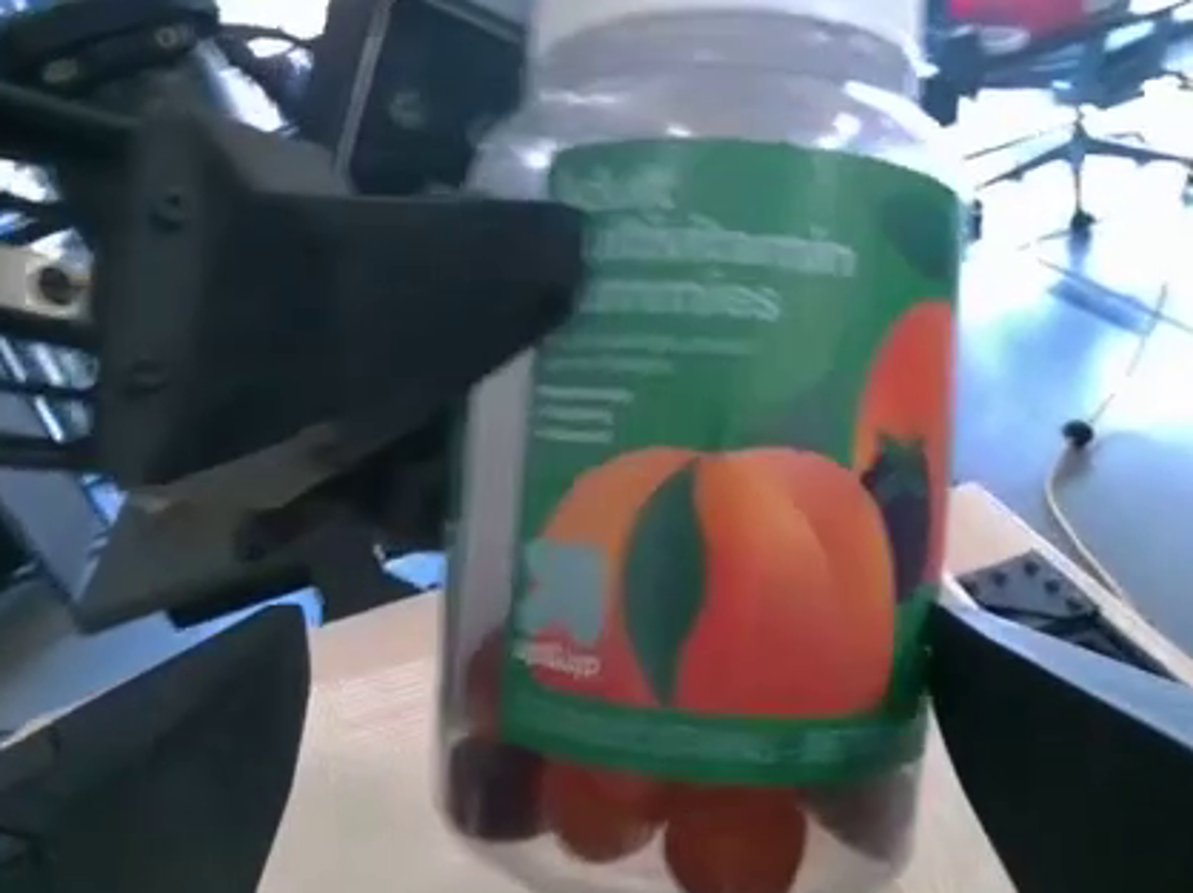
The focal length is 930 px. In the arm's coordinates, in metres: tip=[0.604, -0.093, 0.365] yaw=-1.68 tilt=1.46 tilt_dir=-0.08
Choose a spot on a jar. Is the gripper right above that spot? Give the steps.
Jar: pixel (714, 452)
Where the gripper would land: (634, 639)
Gap right in the image ≈ 0.015 m
Gap up in the image ≈ -0.005 m (measured in the arm's xy plane; from this camera angle, the point appears above the landing spot)
Image right, in the arm's axes = (cos(yaw), sin(yaw)) = (cos(-1.68), sin(-1.68)) = (-0.109, -0.994)
Image up, in the arm's axes = (-sin(yaw), cos(yaw)) = (0.994, -0.109)
Move = gap right * image right + gap up * image up = 0.015 * (-0.109, -0.994) + (-0.005) * (0.994, -0.109) = (-0.007, -0.014) m
Target = tip + move = (0.604, -0.093) + (-0.007, -0.014) = (0.597, -0.107) m
Distance to move = sqrt((-0.007)^2 + (-0.014)^2) = 0.016 m
Lined up (within 0.02 m)? 0.016 < 0.02, so yes
